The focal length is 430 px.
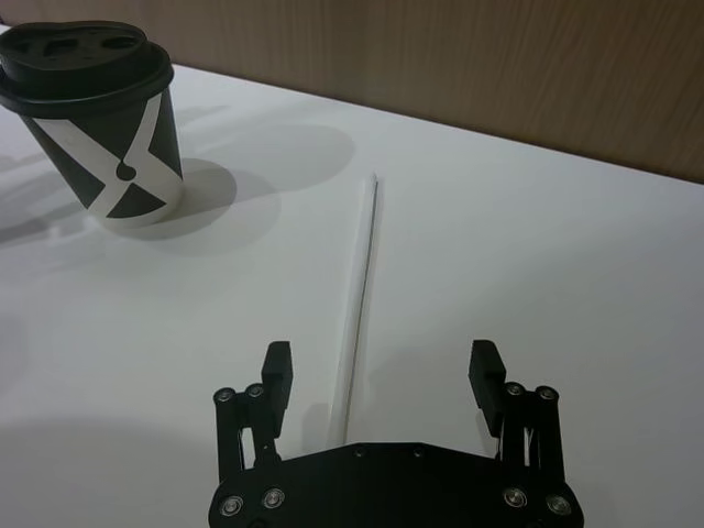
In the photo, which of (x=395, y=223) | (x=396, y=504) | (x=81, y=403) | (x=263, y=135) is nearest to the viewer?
(x=396, y=504)

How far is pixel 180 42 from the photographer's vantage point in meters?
0.451

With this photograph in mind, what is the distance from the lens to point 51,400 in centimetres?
20.7

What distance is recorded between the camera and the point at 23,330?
232 mm

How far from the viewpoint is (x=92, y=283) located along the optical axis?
25.5cm

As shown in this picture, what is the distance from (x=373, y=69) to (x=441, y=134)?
8.6 cm

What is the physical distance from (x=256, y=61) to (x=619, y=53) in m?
0.318

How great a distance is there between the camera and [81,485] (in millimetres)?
183

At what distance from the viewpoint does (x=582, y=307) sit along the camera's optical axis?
0.853 ft

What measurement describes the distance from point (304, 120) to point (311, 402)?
0.272 metres

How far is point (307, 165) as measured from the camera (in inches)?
13.66

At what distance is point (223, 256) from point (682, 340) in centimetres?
27.8

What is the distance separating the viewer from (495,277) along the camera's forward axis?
0.899 feet

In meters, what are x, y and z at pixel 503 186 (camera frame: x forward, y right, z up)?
(0.337, 0.117, 0.061)

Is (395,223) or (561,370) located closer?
(561,370)

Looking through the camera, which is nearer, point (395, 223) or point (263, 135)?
point (395, 223)

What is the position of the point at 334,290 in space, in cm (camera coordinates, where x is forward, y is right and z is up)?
(26.0, -1.2, -1.6)

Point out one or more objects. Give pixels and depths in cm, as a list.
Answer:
- wall (495, 67): 34.7 cm
- flat straw (359, 297): 25.7 cm
